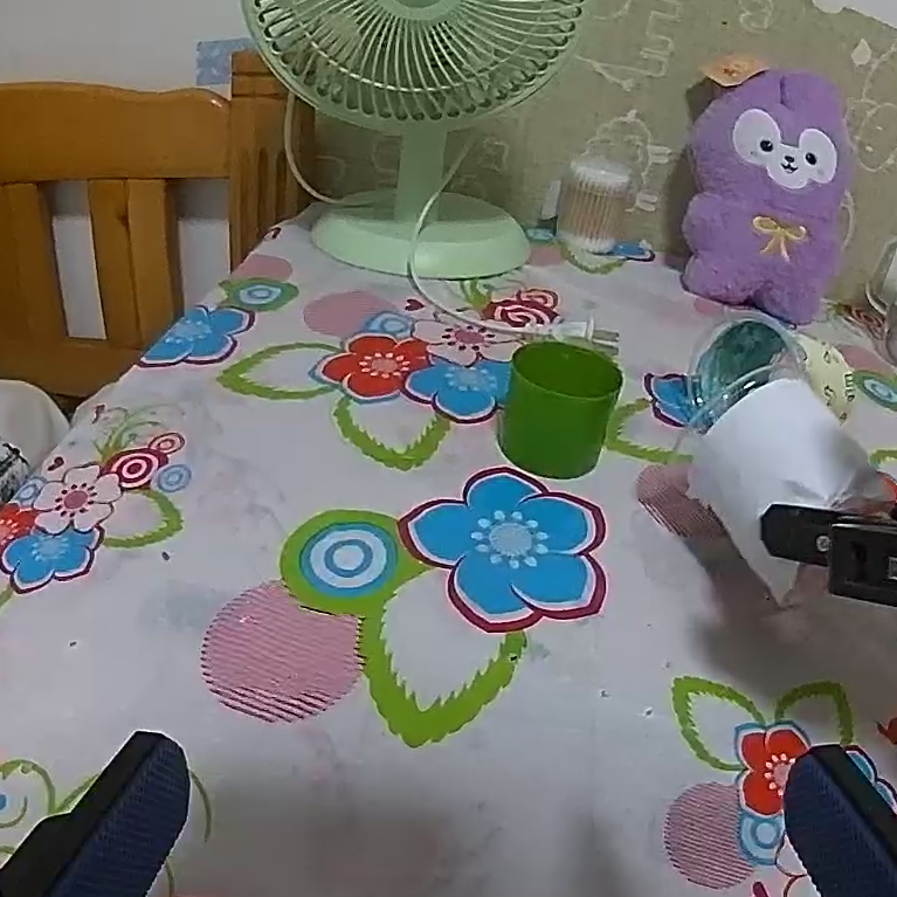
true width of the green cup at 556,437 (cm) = 4.8
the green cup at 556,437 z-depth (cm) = 32.3
